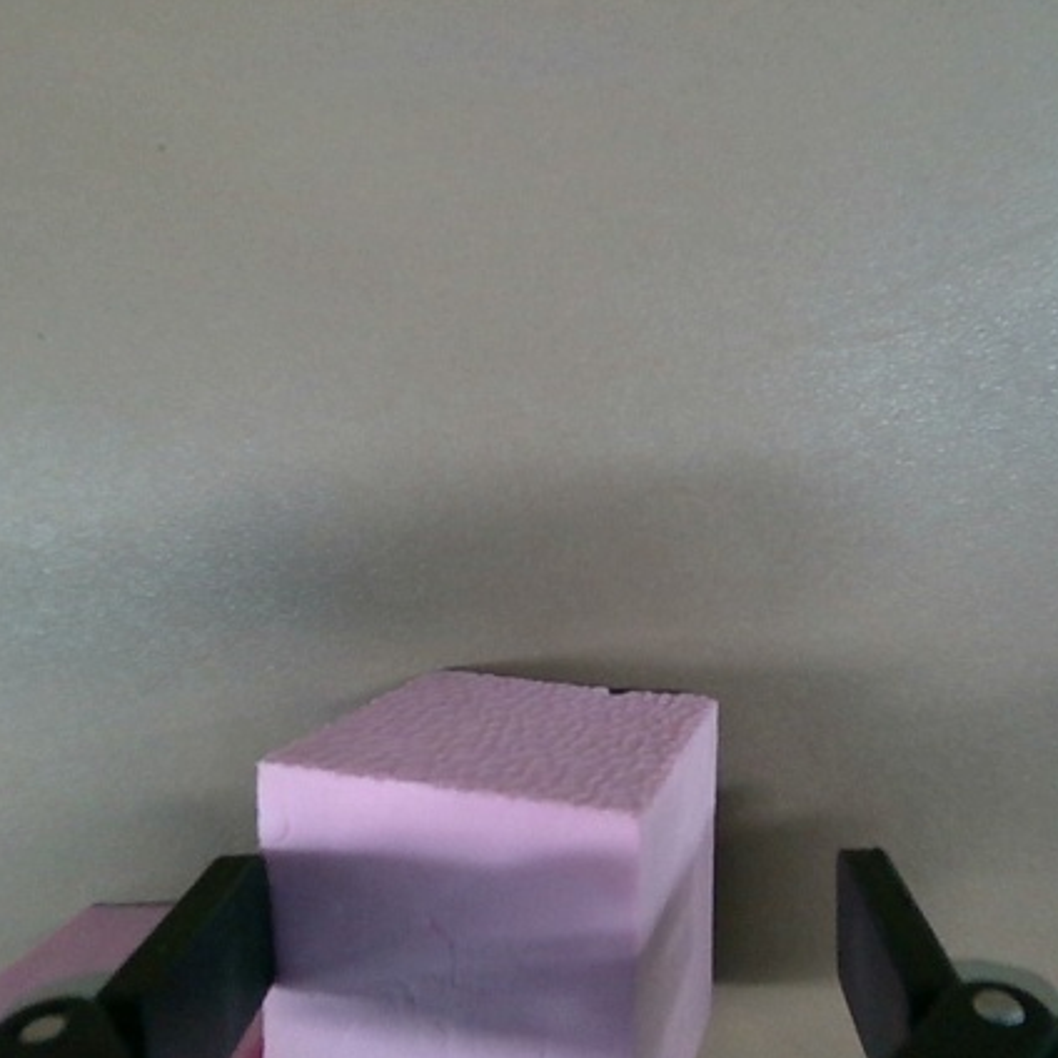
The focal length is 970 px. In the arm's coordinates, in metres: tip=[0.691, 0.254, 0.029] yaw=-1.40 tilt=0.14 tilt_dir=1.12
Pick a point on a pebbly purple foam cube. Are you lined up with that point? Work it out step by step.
Pebbly purple foam cube: pixel (490, 844)
Where the gripper would land: (555, 864)
Offset right in the picture ≈ -0.004 m
Offset up in the picture ≈ 0.014 m
Picture right, in the arm's axes = (cos(yaw), sin(yaw)) = (cos(-1.40), sin(-1.40)) = (0.170, -0.985)
Picture up, in the arm's axes = (-sin(yaw), cos(yaw)) = (0.985, 0.170)
Move = offset right × picture right + offset up × picture up = -0.004 × (0.170, -0.985) + 0.014 × (0.985, 0.170) = (0.013, 0.006) m
New position = tip + move = (0.691, 0.254) + (0.013, 0.006) = (0.704, 0.260) m
Length of the move = √(0.013² + 0.006²) = 0.014 m
Lined up (within 0.02 m)? 0.014 < 0.02, so yes
